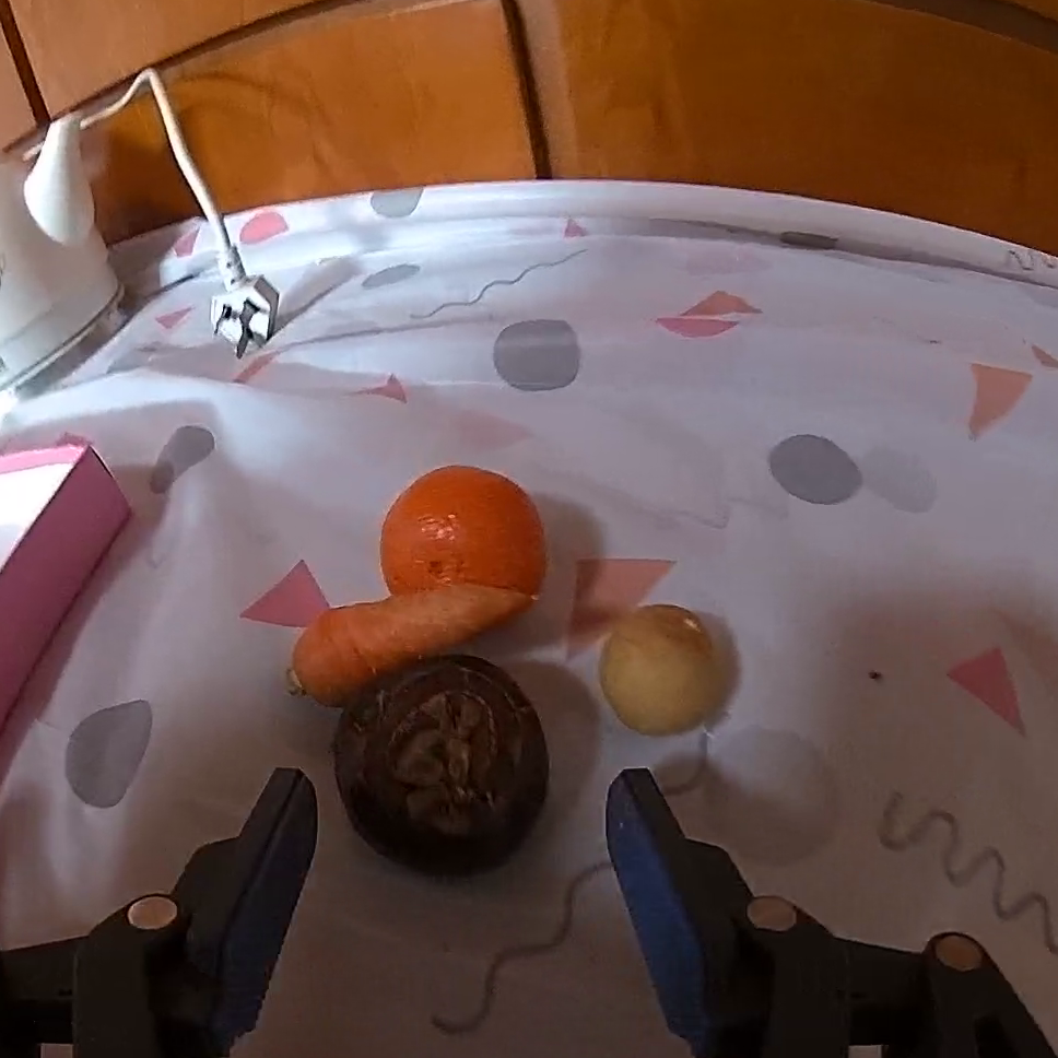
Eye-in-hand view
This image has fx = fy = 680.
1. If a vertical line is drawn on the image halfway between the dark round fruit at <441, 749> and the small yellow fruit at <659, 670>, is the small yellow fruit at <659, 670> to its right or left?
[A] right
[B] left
A
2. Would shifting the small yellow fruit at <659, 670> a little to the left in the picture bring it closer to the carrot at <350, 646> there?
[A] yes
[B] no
A
